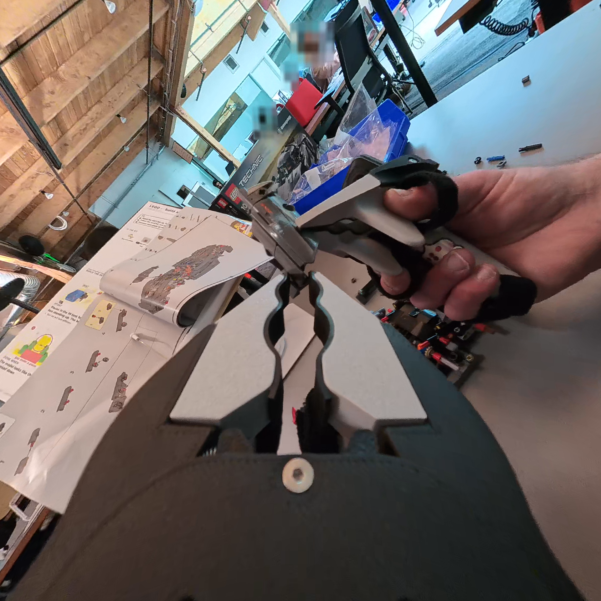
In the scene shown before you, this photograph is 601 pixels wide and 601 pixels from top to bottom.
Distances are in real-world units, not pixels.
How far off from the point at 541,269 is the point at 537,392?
104 mm

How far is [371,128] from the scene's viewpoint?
59.4 centimetres

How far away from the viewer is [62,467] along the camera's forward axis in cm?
30.8

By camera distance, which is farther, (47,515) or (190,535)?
(47,515)

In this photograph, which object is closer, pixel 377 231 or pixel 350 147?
pixel 377 231

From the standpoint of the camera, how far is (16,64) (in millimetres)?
2889

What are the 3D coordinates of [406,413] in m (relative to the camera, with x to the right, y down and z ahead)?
(0.027, 0.029, 0.064)

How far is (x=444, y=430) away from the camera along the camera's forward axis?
61 millimetres

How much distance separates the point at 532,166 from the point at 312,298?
1.245 feet

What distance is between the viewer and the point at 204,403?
6.7cm

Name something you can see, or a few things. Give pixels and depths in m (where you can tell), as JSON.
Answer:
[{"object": "blue plastic bin", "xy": [395, 117], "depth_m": 0.587}, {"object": "dark set box", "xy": [250, 182]}, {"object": "dark grey lego assembly", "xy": [279, 234], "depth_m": 0.144}, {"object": "open instruction booklet", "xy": [107, 328], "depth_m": 0.405}]

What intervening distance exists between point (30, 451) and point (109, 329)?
172mm

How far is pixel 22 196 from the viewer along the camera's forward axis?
410.8cm

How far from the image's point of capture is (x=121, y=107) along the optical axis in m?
4.675

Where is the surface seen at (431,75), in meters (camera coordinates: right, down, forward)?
(1.432, -2.461, 2.763)

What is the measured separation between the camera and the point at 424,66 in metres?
3.043

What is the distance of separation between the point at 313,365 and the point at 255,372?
351mm

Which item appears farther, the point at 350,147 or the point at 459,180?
the point at 350,147
